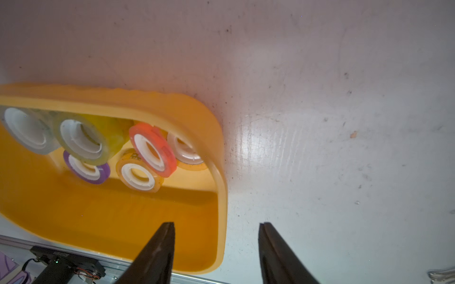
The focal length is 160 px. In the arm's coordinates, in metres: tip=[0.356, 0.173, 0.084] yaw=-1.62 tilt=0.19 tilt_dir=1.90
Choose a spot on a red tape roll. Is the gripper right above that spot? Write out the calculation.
Red tape roll: at (146, 137)
Spot straight below the gripper: (235, 157)
Gap right in the image ≈ -0.075 m
Gap up in the image ≈ 0.025 m
Image right, in the arm's axes = (cos(yaw), sin(yaw)) = (cos(-1.62), sin(-1.62)) = (-0.049, -0.999)
Image up, in the arm's axes = (-sin(yaw), cos(yaw)) = (0.999, -0.049)
Move = gap right · image right + gap up · image up = -0.075 · (-0.049, -0.999) + 0.025 · (0.999, -0.049) = (0.029, 0.074) m
New position = tip + move = (0.356, 0.173) + (0.029, 0.074) = (0.385, 0.247) m
Distance to move = √(0.029² + 0.074²) = 0.079 m
Lined up (within 0.02 m)? 0.079 ≥ 0.02, so no
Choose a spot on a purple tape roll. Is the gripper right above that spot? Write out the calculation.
Purple tape roll: at (97, 176)
Spot straight below the gripper: (235, 157)
Gap right in the image ≈ -0.171 m
Gap up in the image ≈ -0.045 m
Image right, in the arm's axes = (cos(yaw), sin(yaw)) = (cos(-1.62), sin(-1.62)) = (-0.049, -0.999)
Image up, in the arm's axes = (-sin(yaw), cos(yaw)) = (0.999, -0.049)
Move = gap right · image right + gap up · image up = -0.171 · (-0.049, -0.999) + (-0.045) · (0.999, -0.049) = (-0.037, 0.173) m
New position = tip + move = (0.356, 0.173) + (-0.037, 0.173) = (0.319, 0.346) m
Distance to move = √((-0.037)² + 0.173²) = 0.177 m
Lined up (within 0.02 m)? 0.177 ≥ 0.02, so no
